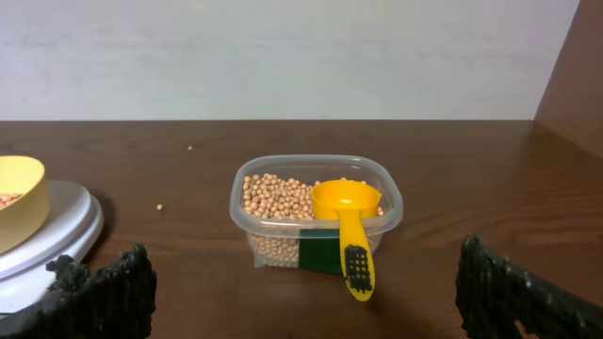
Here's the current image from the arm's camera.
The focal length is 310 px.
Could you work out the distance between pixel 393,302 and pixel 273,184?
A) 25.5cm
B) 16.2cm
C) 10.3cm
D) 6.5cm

B

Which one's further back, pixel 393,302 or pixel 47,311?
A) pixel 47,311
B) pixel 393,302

B

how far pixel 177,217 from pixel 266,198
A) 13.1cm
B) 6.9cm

A

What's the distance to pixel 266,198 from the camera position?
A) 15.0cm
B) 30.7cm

B

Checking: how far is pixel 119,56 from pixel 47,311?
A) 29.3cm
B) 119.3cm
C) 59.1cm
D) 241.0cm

C

